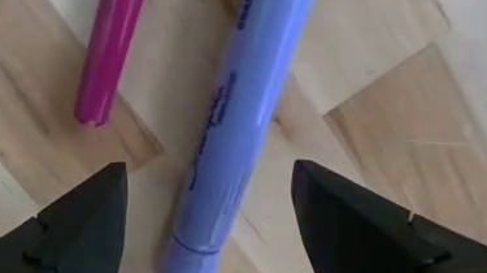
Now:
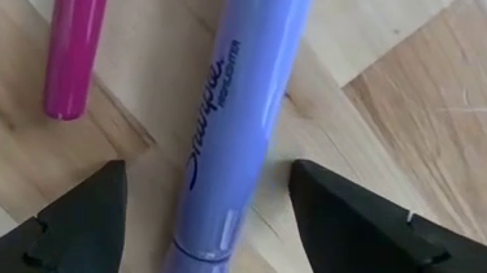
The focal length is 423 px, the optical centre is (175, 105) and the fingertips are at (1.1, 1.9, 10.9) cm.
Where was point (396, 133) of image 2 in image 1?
[367, 158]
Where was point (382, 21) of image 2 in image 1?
[357, 63]
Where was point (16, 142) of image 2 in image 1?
[48, 143]
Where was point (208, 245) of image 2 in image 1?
[202, 239]
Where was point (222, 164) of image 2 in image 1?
[218, 170]
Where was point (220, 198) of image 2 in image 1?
[215, 199]
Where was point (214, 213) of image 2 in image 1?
[209, 212]
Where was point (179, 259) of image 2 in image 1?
[177, 251]
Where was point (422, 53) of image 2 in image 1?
[390, 93]
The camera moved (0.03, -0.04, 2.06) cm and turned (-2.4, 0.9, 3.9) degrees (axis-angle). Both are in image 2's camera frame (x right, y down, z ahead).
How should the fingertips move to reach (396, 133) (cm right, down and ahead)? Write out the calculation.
Same point in image 1: (367, 158)
Lens distortion: small
Without the rotation = (367, 158) rotated by (2.4, -0.9, -3.9) degrees = (361, 127)
Shift in x = 361 − 396 = -35 px
Pixels from centre = 361 − 175 = 186 px
Depth = (focal length × move right − pixels from centre × move ahead) / shift = (423 × 0.03 − 186 × 2.06) / (-35) = (12.69 − 383.16) / (-35) = -370.47 / (-35) = 10.6 cm
Right of the camera = (x − centre x) × depth / focal length = (396 − 175) × 10.6 / 423 = 5.5 cm
Down from the camera = (y − centre y) × depth / focal length = (133 − 105) × 10.6 / 423 = 0.7 cm
Offset = (right, down, depth) − fingertips = (5.5, 0.7, 10.6) − (1.1, 1.9, 10.9) = (4.4, -1.2, -0.3) cm
Between the fingers? maybe
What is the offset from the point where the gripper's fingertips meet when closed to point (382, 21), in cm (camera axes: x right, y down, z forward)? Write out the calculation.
Same point in image 1: (357, 63)
Lens distortion: small
Without the rotation = (357, 63) rotated by (2.4, -0.9, -3.9) degrees = (346, 33)
Shift in x = 346 − 382 = -36 px
Pixels from centre = 346 − 175 = 171 px
Depth = (focal length × move right − pixels from centre × move ahead) / shift = (423 × 0.03 − 171 × 2.06) / (-36) = (12.69 − 352.26) / (-36) = -339.57 / (-36) = 9.4 cm
Right of the camera = (x − centre x) × depth / focal length = (382 − 175) × 9.4 / 423 = 4.6 cm
Down from the camera = (y − centre y) × depth / focal length = (21 − 105) × 9.4 / 423 = -1.9 cm
Offset = (right, down, depth) − fingertips = (4.6, -1.9, 9.4) − (1.1, 1.9, 10.9) = (3.5, -3.8, -1.5) cm
Between the fingers? no
